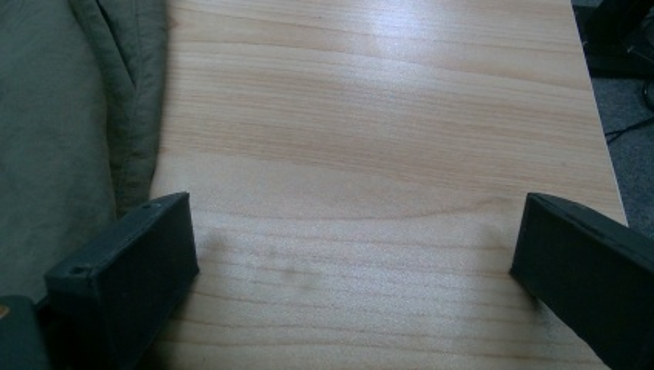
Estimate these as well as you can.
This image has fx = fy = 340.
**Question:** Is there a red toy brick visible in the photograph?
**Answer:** No, there is none.

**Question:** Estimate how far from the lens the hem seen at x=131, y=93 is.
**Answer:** 12.0 centimetres.

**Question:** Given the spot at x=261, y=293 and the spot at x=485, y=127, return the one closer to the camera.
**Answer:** The spot at x=261, y=293.

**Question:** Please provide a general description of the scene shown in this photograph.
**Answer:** The photograph shows a light wood-grain surface viewed from above, with a dark greyish-green fabric lying along the left side. Two dark gripper jaws are visible at the lower left and lower right. Beyond the right edge of the surface, a grey floor with a dark object and a thin cable can be seen.

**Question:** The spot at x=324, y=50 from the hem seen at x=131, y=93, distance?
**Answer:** 7.6 centimetres.

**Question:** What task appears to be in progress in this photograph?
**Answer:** The open gripper is positioned over the table near a piece of fabric, but no specific task is evident.

